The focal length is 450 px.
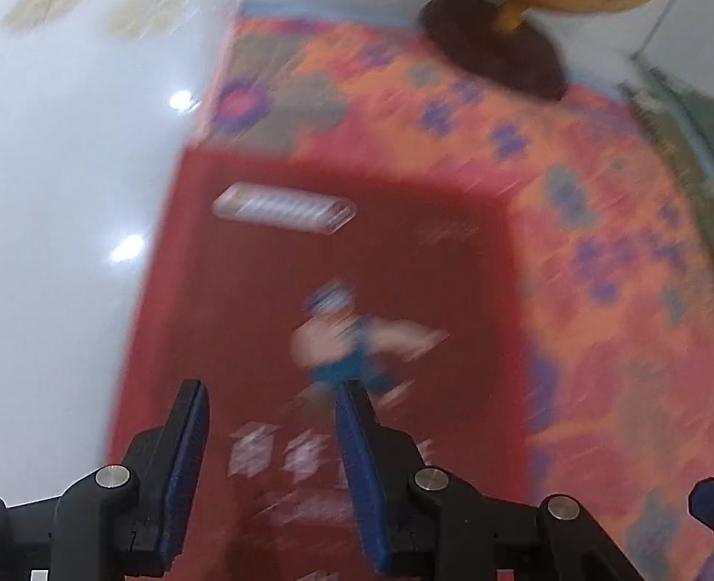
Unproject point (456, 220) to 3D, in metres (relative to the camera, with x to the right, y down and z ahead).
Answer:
(0.049, -0.033, 0.215)

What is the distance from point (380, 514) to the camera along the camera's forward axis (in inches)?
3.00

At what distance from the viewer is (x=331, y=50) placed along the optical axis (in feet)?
0.887

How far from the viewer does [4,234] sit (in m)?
0.184

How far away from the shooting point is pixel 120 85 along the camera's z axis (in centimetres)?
24.2

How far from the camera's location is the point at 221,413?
15.5cm

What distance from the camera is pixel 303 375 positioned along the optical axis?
167mm

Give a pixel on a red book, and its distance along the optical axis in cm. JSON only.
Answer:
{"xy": [324, 376], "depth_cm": 16.9}

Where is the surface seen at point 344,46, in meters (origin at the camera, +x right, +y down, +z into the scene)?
(-0.002, -0.167, 0.277)

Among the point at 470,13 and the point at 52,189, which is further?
the point at 470,13

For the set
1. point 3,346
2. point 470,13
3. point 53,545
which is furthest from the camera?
point 470,13

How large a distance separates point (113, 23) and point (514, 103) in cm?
30.8

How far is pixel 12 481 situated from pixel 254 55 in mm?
276

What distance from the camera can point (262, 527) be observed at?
0.143 metres

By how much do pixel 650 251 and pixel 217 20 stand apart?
1.178ft

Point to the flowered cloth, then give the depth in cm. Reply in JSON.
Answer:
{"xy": [601, 301], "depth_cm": 23.6}

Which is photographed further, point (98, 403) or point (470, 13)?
point (470, 13)

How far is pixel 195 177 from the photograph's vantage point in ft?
0.621

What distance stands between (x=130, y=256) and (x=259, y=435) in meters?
0.110
